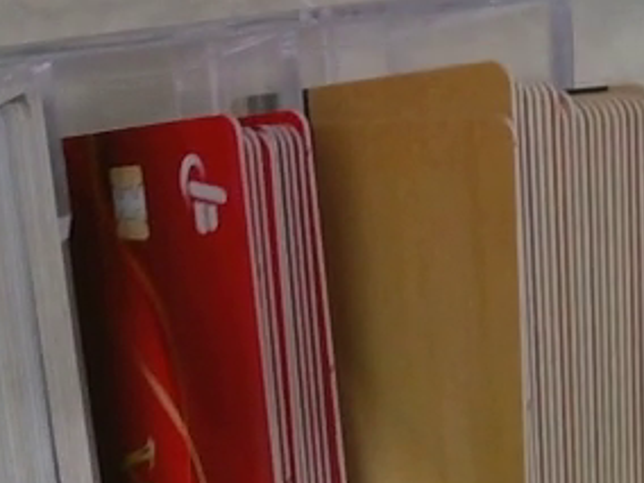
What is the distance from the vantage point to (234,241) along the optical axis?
11.3 cm

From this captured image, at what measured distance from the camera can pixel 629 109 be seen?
100 millimetres

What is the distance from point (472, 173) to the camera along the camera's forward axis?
0.334 feet

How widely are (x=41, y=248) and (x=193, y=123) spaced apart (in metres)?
0.026

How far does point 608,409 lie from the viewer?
4.05 inches

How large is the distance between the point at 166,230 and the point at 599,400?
60 mm

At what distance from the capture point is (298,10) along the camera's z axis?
0.557ft

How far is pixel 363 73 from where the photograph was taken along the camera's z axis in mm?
172

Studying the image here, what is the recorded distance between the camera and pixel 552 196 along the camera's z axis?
0.099 meters

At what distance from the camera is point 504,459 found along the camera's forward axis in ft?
0.345

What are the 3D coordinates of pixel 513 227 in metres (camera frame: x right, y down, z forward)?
(0.020, -0.001, 0.099)

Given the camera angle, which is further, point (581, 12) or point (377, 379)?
point (581, 12)

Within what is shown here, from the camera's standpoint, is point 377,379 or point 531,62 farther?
point 531,62

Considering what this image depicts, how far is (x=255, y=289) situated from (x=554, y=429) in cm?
3.9

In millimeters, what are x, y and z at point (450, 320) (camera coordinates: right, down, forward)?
(15, 9, 107)

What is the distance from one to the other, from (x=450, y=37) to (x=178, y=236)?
0.077 meters

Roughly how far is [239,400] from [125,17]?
0.276 ft

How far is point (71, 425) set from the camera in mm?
118

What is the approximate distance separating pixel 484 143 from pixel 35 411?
6.8 centimetres

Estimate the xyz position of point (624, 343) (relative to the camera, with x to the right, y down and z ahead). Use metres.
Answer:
(0.034, 0.012, 0.103)

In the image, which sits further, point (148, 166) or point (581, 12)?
point (581, 12)
